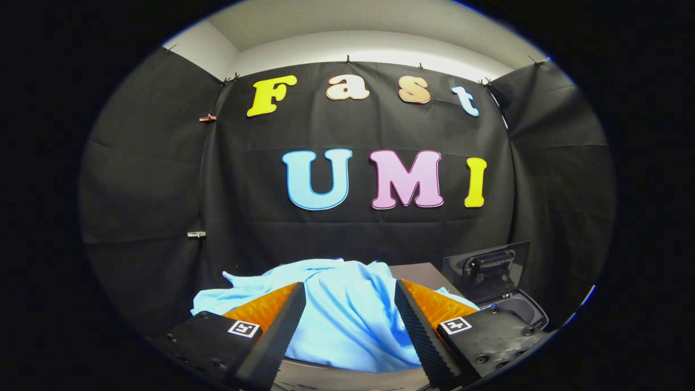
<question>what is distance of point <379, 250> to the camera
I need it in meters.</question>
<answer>0.804 meters</answer>
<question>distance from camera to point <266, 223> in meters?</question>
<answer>0.792 meters</answer>
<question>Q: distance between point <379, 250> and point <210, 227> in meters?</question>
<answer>0.836 meters</answer>
